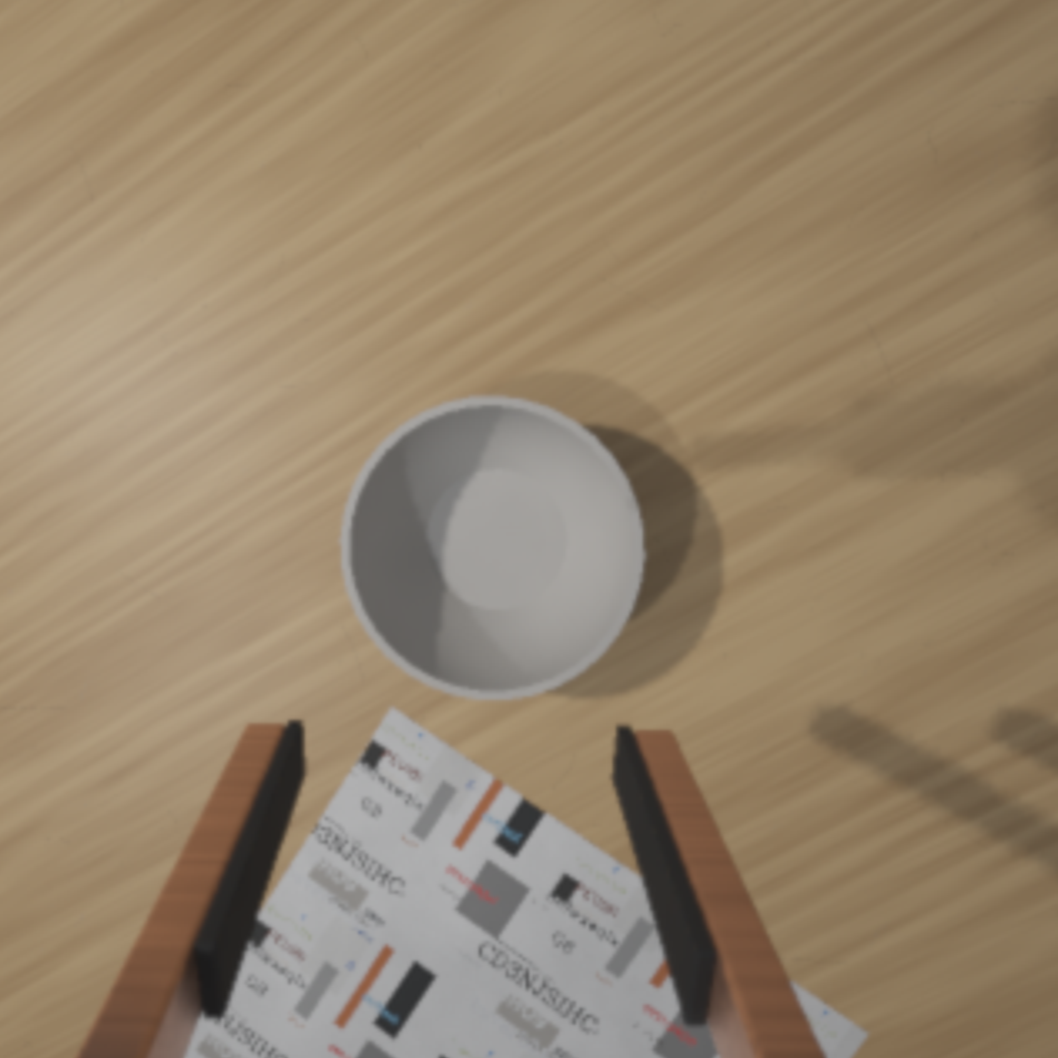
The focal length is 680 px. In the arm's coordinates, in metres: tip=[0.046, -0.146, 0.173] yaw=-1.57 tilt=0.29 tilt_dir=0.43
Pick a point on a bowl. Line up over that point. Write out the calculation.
Bowl: pixel (493, 547)
Going straight down, the gripper lands at: (509, 597)
Gap right in the picture ≈ -0.007 m
Gap up in the picture ≈ 0.019 m
Picture right, in the arm's axes = (cos(yaw), sin(yaw)) = (cos(-1.57), sin(-1.57)) = (0.001, -1.000)
Picture up, in the arm's axes = (-sin(yaw), cos(yaw)) = (1.000, 0.001)
Move = gap right × picture right + gap up × picture up = -0.007 × (0.001, -1.000) + 0.019 × (1.000, 0.001) = (0.019, 0.007) m
New position = tip + move = (0.046, -0.146) + (0.019, 0.007) = (0.065, -0.139) m
Length of the move = √(0.019² + 0.007²) = 0.02025 m
Lined up before moving (within 0.02 m)? 0.02025 ≥ 0.02, so no
